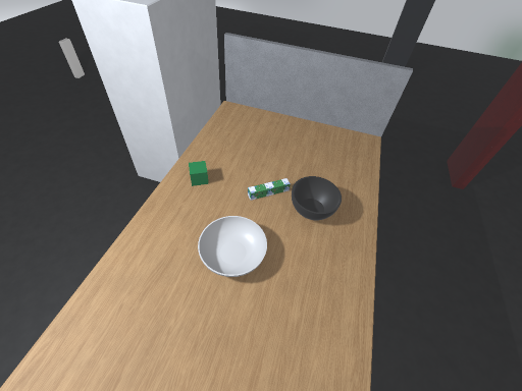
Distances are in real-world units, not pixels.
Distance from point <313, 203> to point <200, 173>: 35.5 cm
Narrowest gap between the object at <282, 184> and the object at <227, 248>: 10.2 cm
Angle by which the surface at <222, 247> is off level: 3°
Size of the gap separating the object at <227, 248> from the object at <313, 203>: 12.0 cm
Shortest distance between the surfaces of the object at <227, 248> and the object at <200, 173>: 17.4 cm
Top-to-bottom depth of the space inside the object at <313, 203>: 6.5 cm
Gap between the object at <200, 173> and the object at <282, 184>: 13.0 cm
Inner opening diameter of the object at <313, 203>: 13.2 cm
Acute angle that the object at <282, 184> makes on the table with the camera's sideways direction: 21°
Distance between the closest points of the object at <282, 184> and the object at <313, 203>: 3.1 cm
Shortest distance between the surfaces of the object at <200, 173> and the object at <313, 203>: 26.0 cm
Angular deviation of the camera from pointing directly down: 41°
